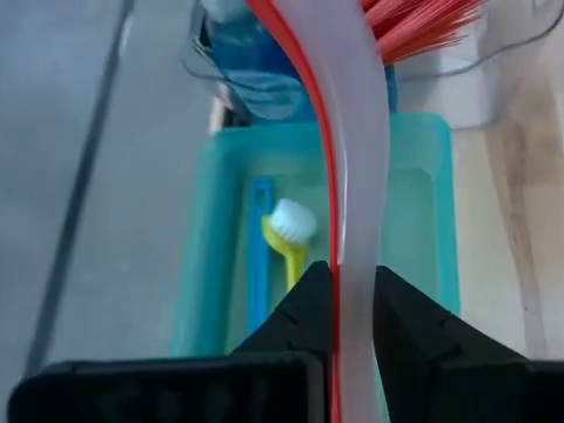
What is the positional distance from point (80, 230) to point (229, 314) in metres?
0.222

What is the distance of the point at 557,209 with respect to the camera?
11.05 inches

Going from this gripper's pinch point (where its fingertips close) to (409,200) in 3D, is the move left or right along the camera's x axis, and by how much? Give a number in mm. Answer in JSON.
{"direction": "right", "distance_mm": 91}

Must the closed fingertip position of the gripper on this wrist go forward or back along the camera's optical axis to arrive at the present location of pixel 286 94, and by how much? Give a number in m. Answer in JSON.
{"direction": "forward", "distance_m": 0.191}

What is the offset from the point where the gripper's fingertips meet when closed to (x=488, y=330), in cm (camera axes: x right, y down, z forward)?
(13.6, 7.2, 16.6)

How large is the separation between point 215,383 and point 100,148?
50.0cm

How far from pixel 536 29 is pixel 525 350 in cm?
28.1

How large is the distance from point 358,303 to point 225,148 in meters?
0.266

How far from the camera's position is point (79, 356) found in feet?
1.275

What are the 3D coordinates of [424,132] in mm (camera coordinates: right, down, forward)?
(112, -62, 288)

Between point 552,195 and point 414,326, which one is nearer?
point 414,326

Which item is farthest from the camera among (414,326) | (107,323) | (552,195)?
(107,323)

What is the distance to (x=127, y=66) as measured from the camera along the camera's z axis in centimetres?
51.6

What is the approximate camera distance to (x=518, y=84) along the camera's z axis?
0.319 metres

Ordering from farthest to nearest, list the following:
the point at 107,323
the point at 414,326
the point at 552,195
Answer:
the point at 107,323
the point at 552,195
the point at 414,326

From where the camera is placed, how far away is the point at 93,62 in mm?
543

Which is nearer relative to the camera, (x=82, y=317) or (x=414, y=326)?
(x=414, y=326)

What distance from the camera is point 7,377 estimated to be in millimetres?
408

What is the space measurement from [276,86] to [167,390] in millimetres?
280

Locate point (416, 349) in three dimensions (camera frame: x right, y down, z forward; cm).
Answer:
(2.4, 2.4, 6.5)

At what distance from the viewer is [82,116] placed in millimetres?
512

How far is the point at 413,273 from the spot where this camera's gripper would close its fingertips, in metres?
0.218

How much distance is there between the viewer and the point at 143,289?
0.391m

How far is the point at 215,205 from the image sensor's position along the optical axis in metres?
0.337

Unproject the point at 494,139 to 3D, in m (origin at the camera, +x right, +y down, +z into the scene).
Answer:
(0.187, -0.064, 0.317)

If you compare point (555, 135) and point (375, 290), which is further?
point (555, 135)

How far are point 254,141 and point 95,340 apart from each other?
249 mm
